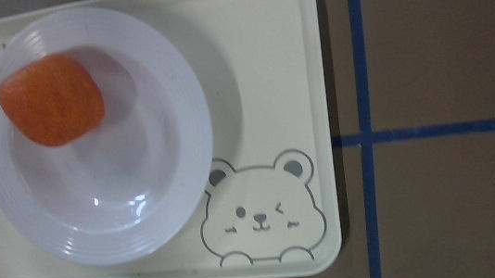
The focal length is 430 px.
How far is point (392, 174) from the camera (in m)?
0.366
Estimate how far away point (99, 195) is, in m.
0.409
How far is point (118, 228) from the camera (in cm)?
40.4
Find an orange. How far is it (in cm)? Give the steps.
Position in the image: (51, 99)
Opposite edges: (15, 125), (90, 77)
Apparent size = √((90 - 15)² + (125 - 77)²) = 89 px
Actual size ≈ 6.9 cm
Depth = focal length · actual size / apparent size = 430 · 6.9 / 89 = 33.3 cm
